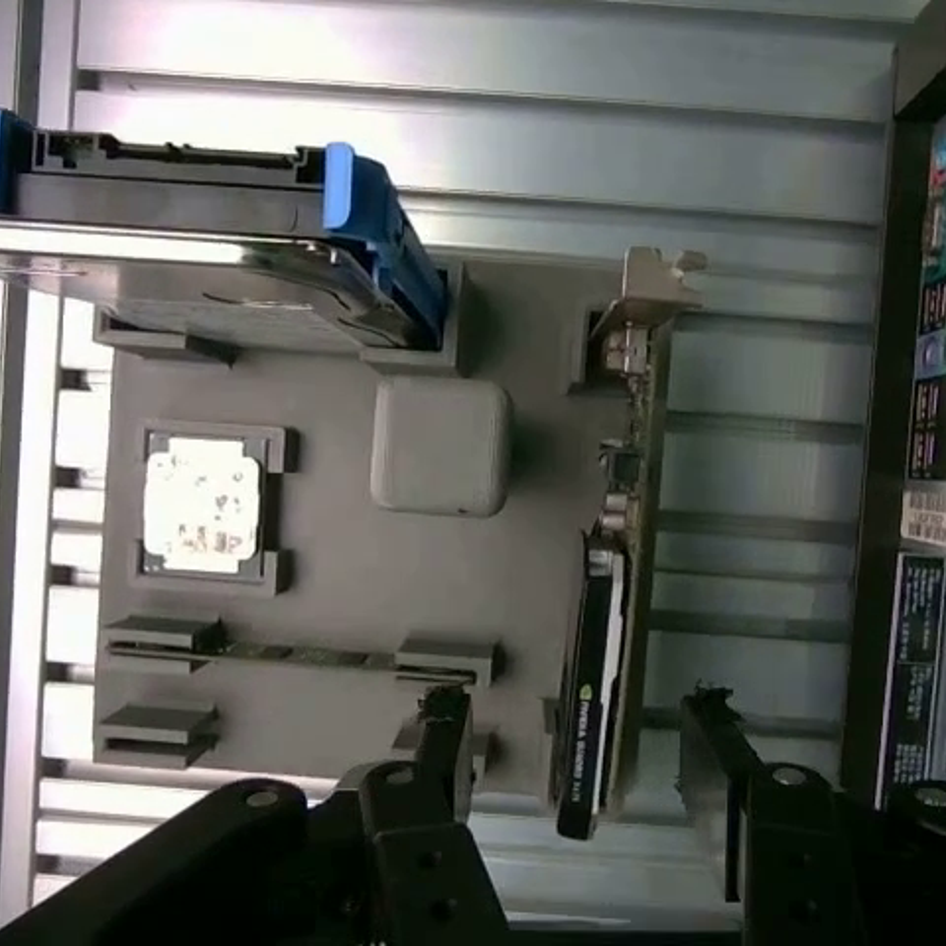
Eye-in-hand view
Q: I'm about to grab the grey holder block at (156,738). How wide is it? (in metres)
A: 0.02 meters
